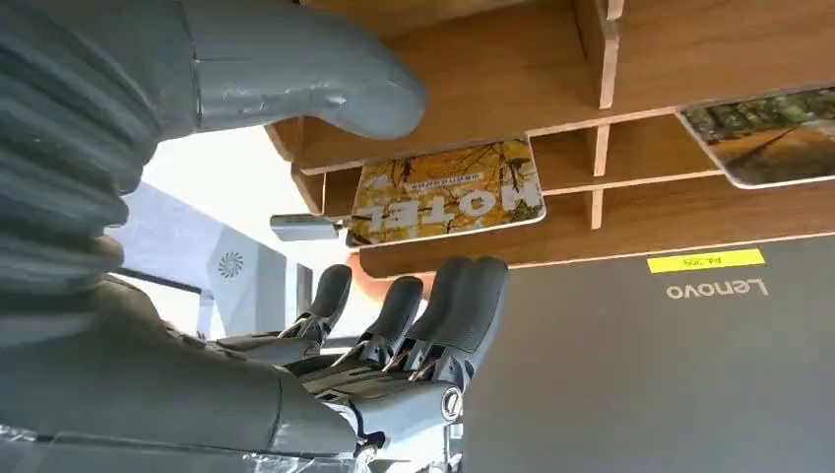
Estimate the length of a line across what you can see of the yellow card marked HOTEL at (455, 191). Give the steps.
Actual size ≈ 5.4 cm
Edge pixels: (352, 209), (537, 178)
Apparent size = √((537 − 352)² + (209 − 178)²) = 188 px
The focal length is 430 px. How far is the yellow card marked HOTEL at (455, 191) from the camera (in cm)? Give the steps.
Distance from the camera = focal length × actual size / apparent size = 430 × 5.4 / 188 = 12.4 cm
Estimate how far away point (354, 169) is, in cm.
16.5
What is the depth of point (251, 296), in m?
1.806
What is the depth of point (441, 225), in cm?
11.3
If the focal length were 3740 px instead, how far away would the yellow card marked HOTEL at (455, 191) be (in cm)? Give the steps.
Distance from the camera = focal length × actual size / apparent size = 3740 × 5.4 / 188 = 107.4 cm
